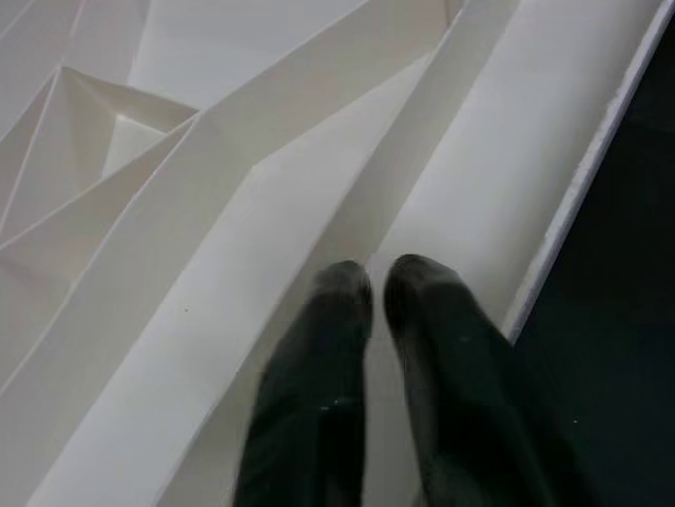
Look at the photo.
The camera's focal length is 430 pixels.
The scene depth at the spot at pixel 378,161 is 13.4 cm.
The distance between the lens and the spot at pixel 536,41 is 16.1 cm.
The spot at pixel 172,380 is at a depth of 15.2 cm.
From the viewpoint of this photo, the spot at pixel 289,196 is 16.6 cm away.
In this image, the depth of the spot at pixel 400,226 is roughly 14.9 cm.
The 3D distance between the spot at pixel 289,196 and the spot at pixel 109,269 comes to 6.9 cm.
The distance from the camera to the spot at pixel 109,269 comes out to 14.6 cm.
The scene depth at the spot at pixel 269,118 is 16.6 cm.
